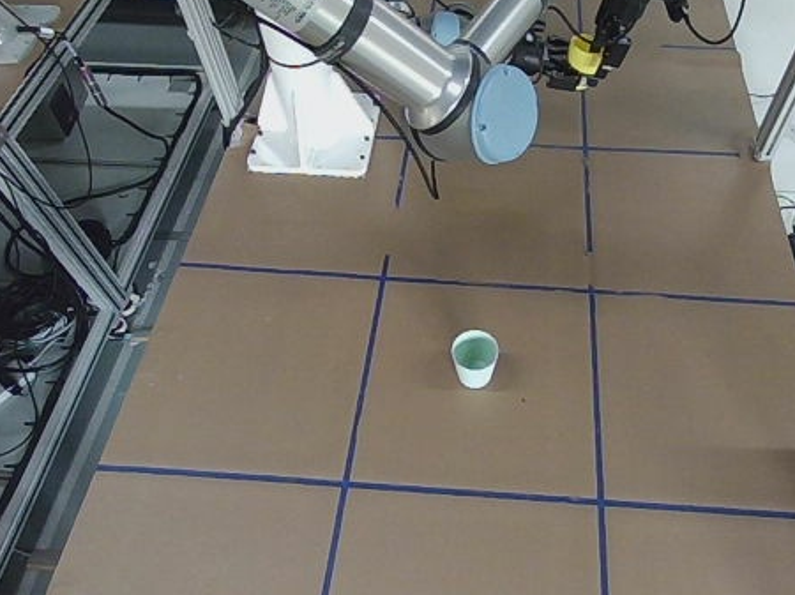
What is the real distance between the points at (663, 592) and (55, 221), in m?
1.778
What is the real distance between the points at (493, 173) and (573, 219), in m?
0.206
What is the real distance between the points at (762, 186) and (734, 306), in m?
0.342
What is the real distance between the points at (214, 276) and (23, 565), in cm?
113.3
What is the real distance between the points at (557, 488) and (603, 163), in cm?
74.6
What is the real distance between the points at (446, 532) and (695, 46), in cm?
137.8
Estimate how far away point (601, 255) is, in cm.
128.6
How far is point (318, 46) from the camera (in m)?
0.696
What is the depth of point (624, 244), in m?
1.304
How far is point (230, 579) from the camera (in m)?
0.940
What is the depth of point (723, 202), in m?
1.372
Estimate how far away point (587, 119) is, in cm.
152.3
